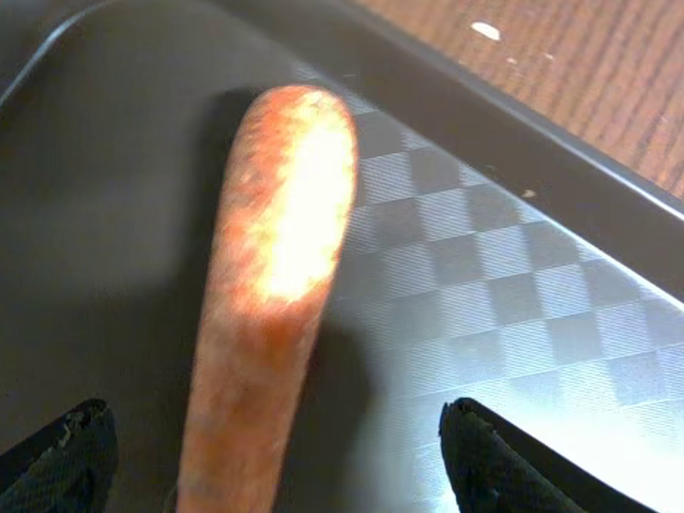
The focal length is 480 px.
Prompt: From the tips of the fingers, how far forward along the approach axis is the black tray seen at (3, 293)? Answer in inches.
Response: The black tray seen at (3, 293): 1.5 in.

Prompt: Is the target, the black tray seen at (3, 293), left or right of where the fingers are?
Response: It's left for the black tray seen at (3, 293).

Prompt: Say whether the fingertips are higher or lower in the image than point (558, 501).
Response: The fingertips are higher in the image.

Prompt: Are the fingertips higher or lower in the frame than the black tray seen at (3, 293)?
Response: The fingertips are lower in the frame.

